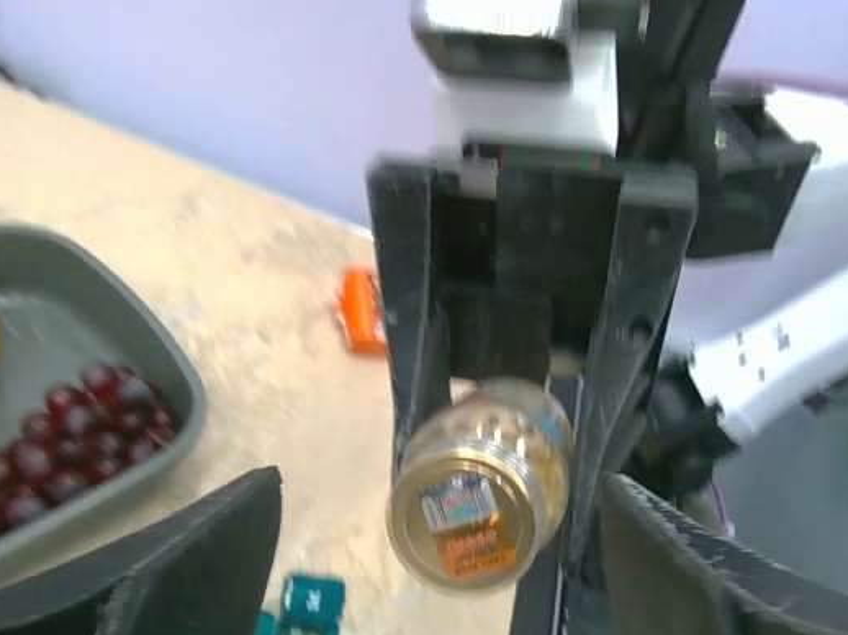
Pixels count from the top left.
The Euclidean distance from the gripper fingertips to the bottle at pixel <480, 495> is 1.3 cm.
